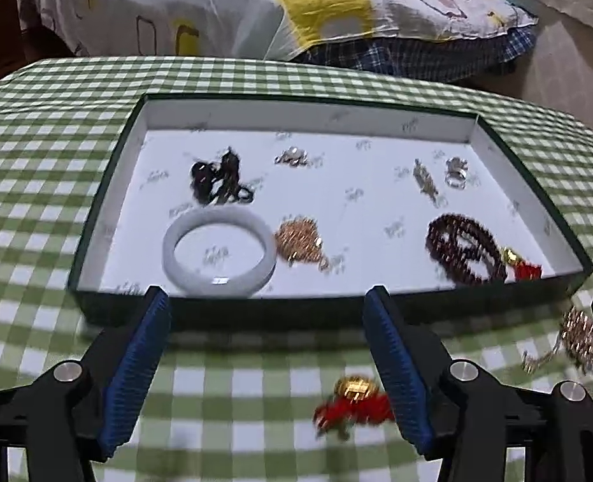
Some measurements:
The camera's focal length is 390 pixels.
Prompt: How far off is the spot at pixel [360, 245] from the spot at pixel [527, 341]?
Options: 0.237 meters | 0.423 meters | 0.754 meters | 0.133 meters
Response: 0.133 meters

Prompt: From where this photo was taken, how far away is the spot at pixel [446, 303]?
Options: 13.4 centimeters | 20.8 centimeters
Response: 20.8 centimeters

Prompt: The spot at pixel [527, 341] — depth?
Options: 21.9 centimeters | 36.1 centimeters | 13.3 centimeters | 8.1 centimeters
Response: 21.9 centimeters

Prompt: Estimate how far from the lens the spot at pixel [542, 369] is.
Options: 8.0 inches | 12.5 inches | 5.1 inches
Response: 8.0 inches

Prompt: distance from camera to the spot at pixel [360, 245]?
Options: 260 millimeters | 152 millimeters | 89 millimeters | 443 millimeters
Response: 260 millimeters

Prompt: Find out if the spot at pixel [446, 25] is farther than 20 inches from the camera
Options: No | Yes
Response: Yes

